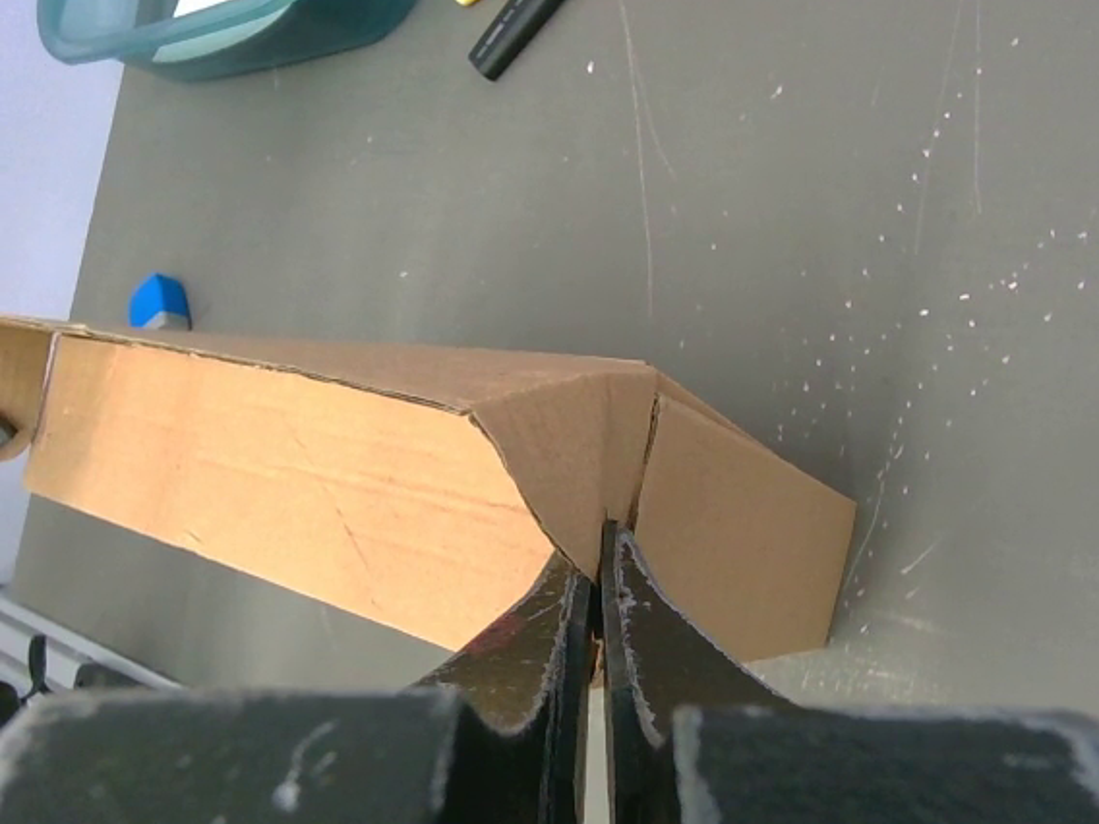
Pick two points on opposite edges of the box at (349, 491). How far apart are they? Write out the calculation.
True size ≈ 30.7 cm
Opposite edges: (27, 469), (851, 526)
Size in the image = √((851 − 27)² + (526 − 469)²) = 826 px
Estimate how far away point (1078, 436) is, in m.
0.272
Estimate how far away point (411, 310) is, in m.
0.449
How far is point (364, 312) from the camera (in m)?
0.469
